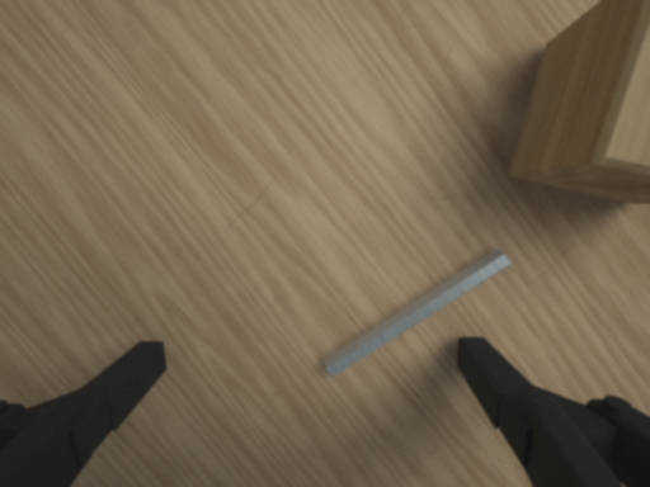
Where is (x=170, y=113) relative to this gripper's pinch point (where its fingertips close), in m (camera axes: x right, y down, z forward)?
(-0.043, -0.076, -0.003)

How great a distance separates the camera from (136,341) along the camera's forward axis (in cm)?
11.7

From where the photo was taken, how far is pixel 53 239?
11.4 centimetres

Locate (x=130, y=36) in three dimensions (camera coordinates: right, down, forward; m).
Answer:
(-0.060, -0.064, 0.104)

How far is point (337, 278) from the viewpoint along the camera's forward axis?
0.357 feet

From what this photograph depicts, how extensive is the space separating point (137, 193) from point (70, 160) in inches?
0.97

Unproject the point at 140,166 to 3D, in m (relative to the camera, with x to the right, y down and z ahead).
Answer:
(-0.060, -0.025, 0.109)

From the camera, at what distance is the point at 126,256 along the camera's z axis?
11.3cm

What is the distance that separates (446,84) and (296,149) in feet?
0.16

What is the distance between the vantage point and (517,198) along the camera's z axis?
0.335 ft

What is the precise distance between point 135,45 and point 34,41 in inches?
1.29

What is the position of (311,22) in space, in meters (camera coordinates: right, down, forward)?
(-0.004, -0.066, 0.100)

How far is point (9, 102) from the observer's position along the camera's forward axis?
0.11 m

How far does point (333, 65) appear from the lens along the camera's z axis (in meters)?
0.10

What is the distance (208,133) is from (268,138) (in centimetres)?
1.9

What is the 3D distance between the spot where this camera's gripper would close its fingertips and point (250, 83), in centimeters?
8.7

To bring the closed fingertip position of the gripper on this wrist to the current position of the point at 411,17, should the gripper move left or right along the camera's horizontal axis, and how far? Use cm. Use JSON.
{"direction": "right", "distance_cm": 3.0}

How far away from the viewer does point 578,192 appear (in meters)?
0.10

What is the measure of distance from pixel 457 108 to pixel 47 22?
0.424 ft

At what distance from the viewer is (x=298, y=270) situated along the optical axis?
0.359 ft

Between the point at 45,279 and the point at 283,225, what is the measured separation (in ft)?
0.28
